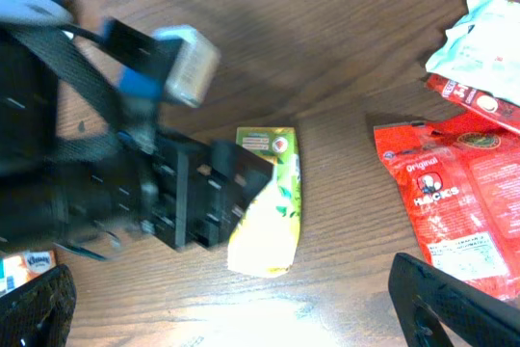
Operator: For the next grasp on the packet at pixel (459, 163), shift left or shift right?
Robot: Right
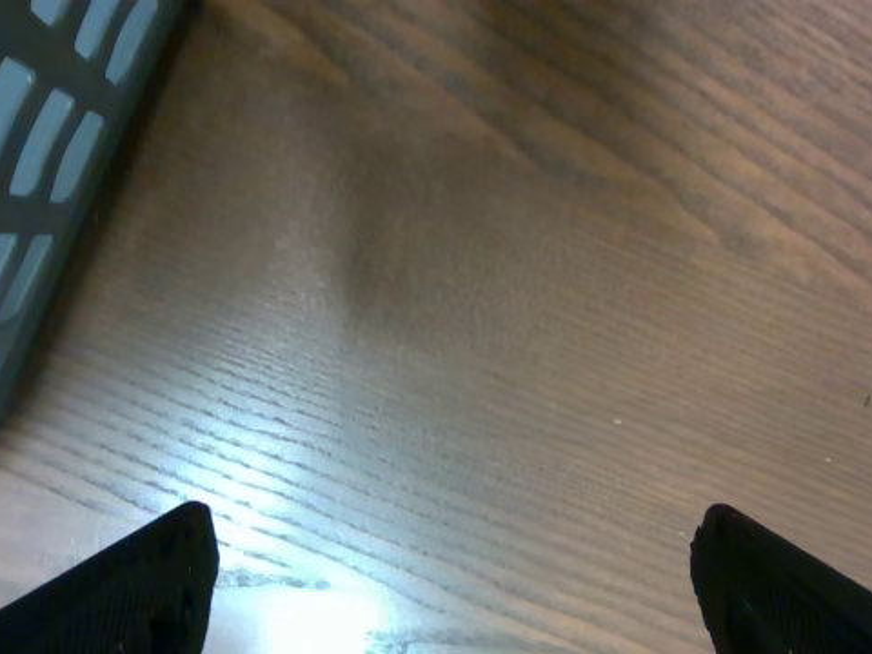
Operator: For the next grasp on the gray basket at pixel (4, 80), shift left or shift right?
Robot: Left
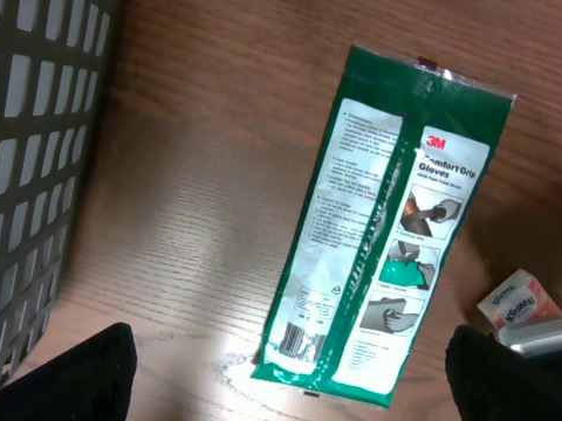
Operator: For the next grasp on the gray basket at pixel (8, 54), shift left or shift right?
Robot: Left
